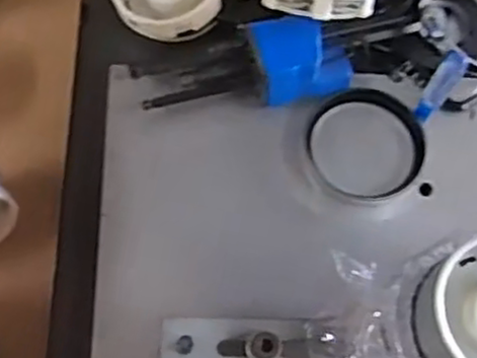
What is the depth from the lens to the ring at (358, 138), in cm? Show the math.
Edge pixels: (304, 145), (426, 145)
Actual size across the line of sight ≈ 6.7 cm
Size in the image = 426 − 304 = 122 px
Focal length ≈ 710 px
Depth = focal length × actual size / size in the image = 710 × 6.7 / 122 = 39.0 cm
